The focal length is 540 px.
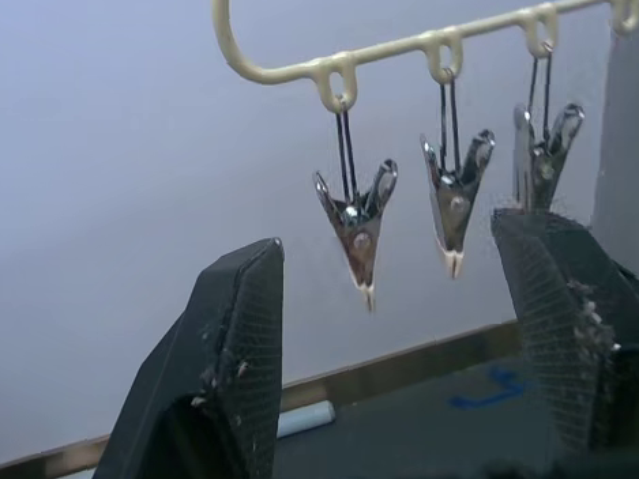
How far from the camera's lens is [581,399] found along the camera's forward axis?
69 millimetres

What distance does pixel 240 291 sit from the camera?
80 millimetres

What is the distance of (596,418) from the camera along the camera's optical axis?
67 mm

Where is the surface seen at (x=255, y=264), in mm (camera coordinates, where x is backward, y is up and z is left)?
(-88, -4, 10)

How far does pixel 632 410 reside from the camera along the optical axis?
65 mm

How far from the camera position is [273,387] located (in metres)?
0.09

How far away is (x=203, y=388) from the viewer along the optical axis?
66 mm

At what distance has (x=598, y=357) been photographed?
0.208 feet

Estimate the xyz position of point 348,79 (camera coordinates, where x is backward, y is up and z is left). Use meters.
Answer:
(-0.165, 0.050, -0.009)

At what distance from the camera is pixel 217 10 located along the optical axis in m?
0.20

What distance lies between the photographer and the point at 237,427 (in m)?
0.07

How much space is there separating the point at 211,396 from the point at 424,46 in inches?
5.71

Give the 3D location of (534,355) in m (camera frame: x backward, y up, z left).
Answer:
(-0.086, -0.019, -0.035)
